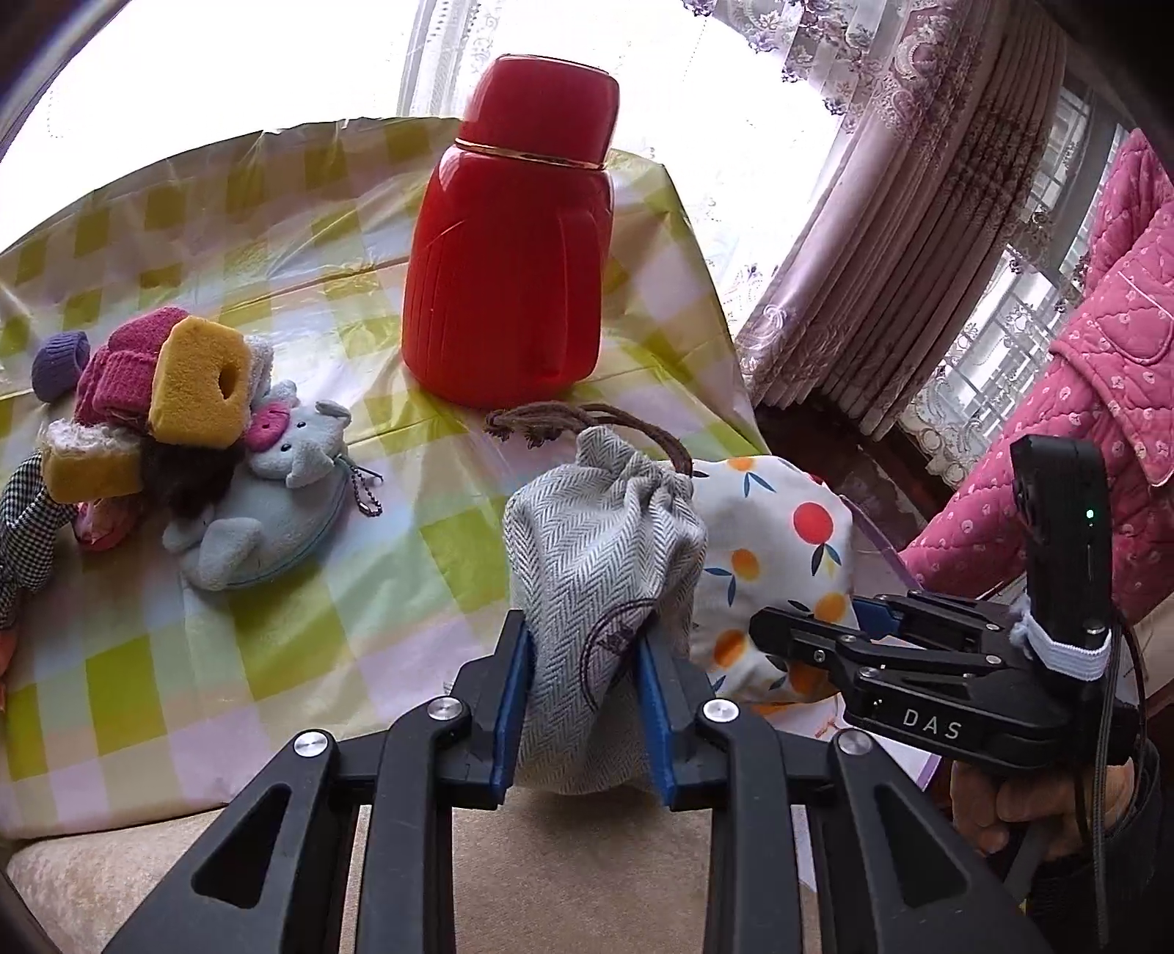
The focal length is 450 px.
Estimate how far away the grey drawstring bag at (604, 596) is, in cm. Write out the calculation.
Physical size ≈ 4.8 cm
Opposite edges: (512, 602), (693, 592)
Apparent size = √((693 - 512)² + (602 - 592)²) = 181 px
Distance from the camera = focal length · physical size / apparent size = 450 · 4.8 / 181 = 11.9 cm
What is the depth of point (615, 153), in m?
0.348
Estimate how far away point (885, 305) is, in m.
1.192
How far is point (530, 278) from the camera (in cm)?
22.6
